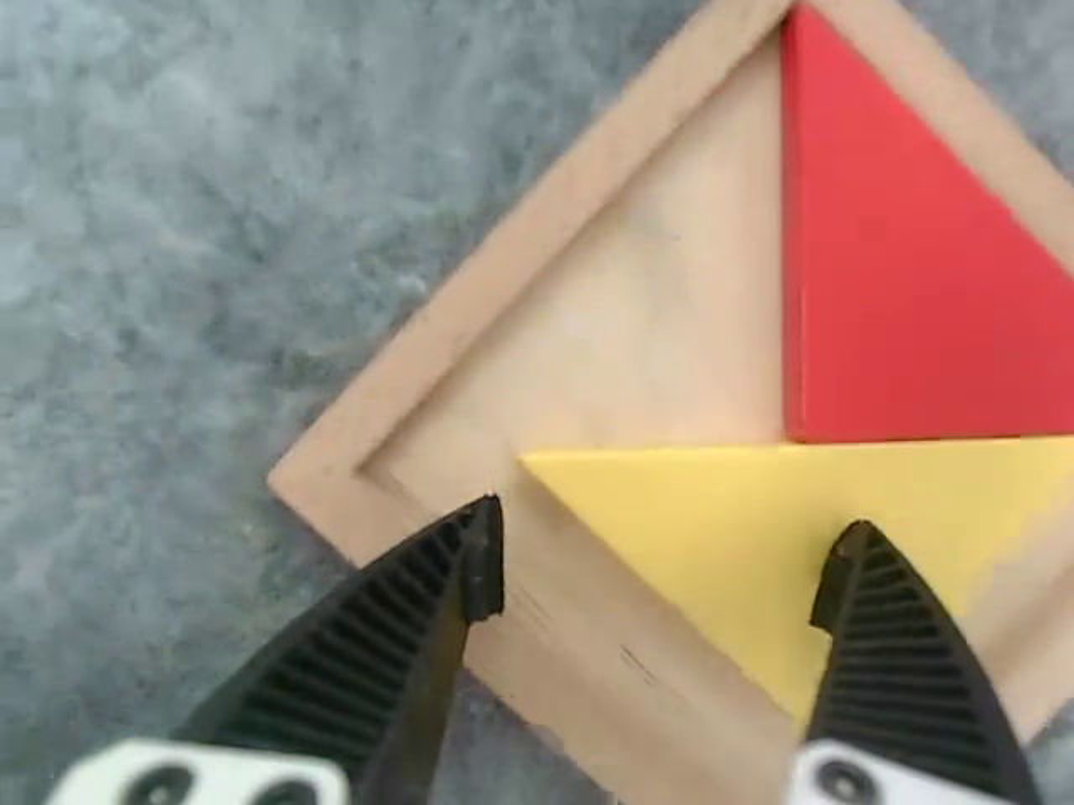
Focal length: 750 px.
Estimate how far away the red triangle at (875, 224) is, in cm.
12.3
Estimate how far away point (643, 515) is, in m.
0.13
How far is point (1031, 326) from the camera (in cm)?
12.7
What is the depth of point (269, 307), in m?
0.13
